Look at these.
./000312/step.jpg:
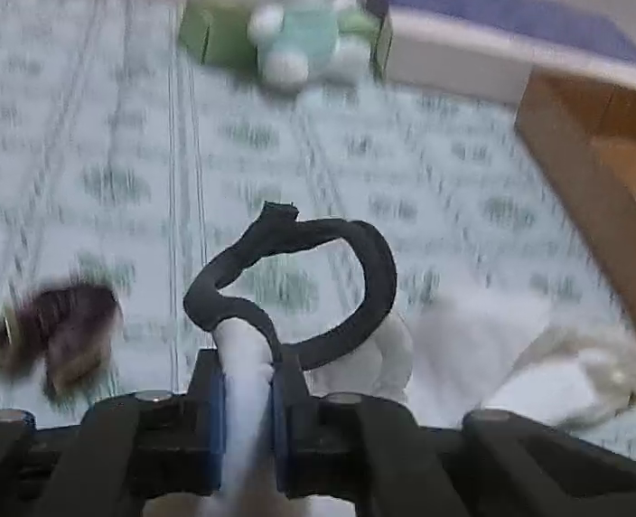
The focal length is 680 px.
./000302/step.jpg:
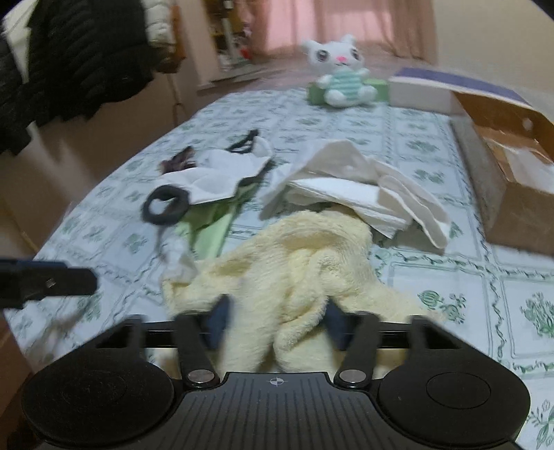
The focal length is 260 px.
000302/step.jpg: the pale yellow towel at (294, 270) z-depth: 0.15m
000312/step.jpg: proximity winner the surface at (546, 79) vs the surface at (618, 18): The surface at (546, 79)
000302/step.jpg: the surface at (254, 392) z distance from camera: 0.06m
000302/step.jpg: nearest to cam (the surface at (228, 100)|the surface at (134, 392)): The surface at (134, 392)
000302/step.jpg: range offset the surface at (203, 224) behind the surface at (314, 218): 0.08m
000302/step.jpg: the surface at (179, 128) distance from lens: 0.55m
